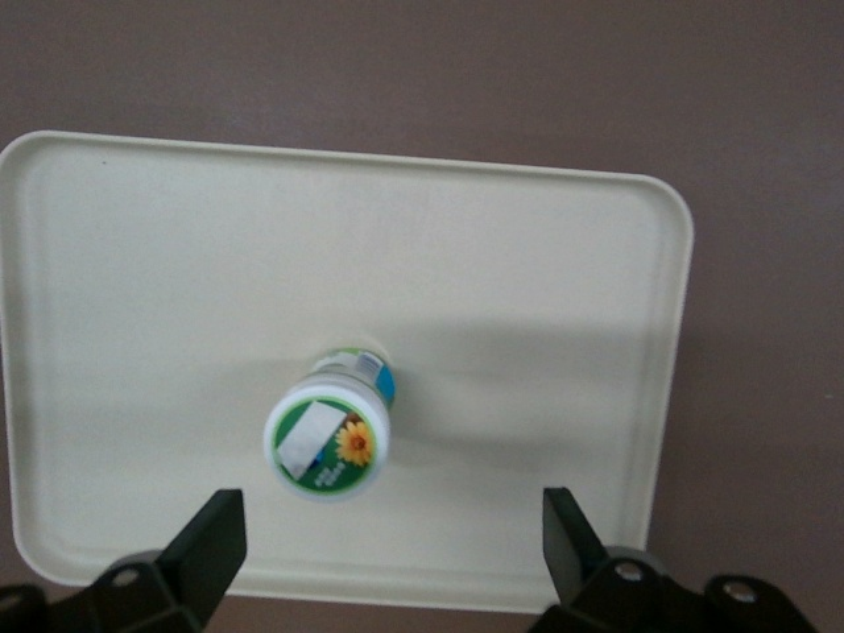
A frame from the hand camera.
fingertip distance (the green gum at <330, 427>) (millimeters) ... 56
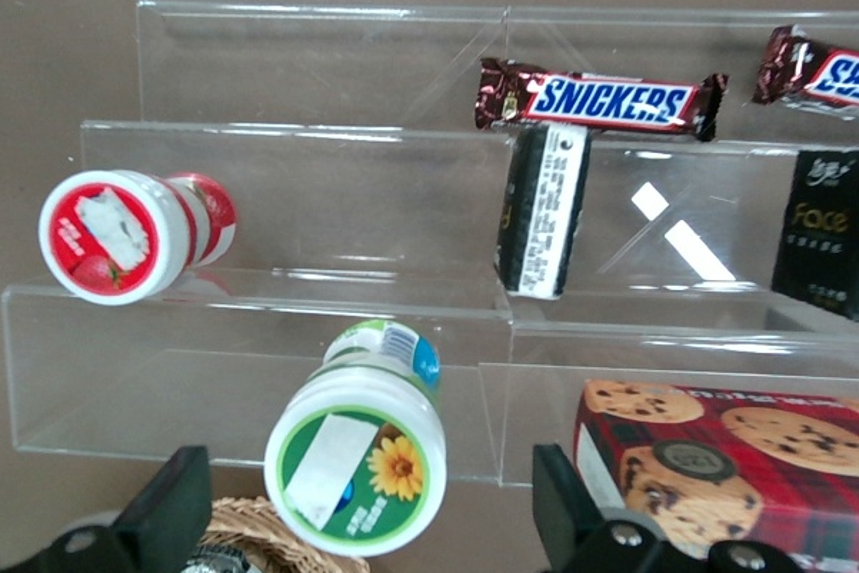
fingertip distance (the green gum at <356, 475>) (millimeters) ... 11
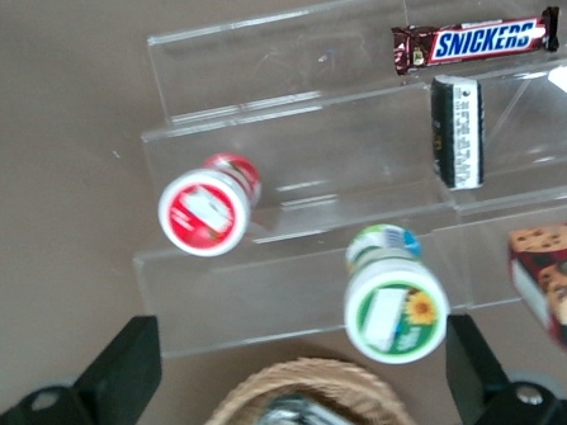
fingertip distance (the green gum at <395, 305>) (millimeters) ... 114
